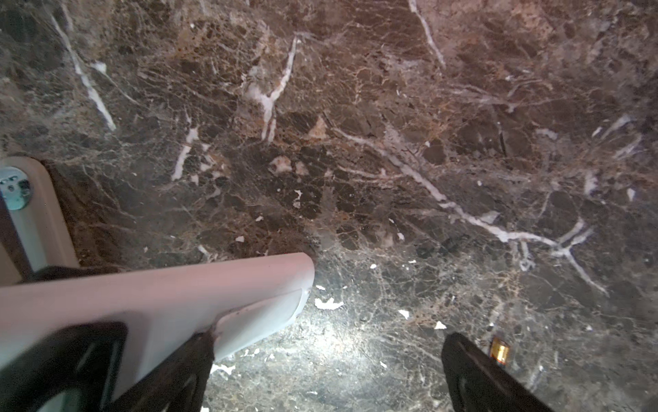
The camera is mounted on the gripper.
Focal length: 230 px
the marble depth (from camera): 16.6 cm.
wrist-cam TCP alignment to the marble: Right by 7.6 cm, up by 5.5 cm.
